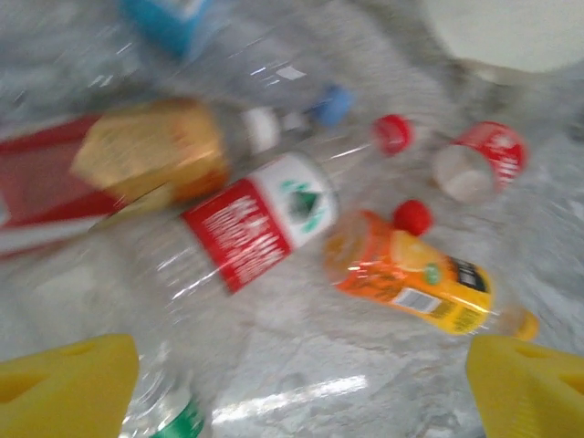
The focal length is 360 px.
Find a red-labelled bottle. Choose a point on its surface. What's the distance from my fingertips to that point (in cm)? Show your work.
Where the fingertips would meet: pixel (301, 354), depth ≈ 9.3 cm
Red-labelled bottle: pixel (259, 232), depth ≈ 21.6 cm
Ahead = object depth - fingertip depth = 21.6 - 9.3 = 12.3 cm
Right of the fingertips ≈ -2.3 cm
Down from the fingertips ≈ -2.7 cm
Total distance = √(ahead² + right² + down²) = √(12.3² + (-2.3)² + (-2.7)²) = 12.8 cm
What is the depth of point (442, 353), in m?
0.33
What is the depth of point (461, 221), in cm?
35.3
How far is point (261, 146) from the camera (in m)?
0.24
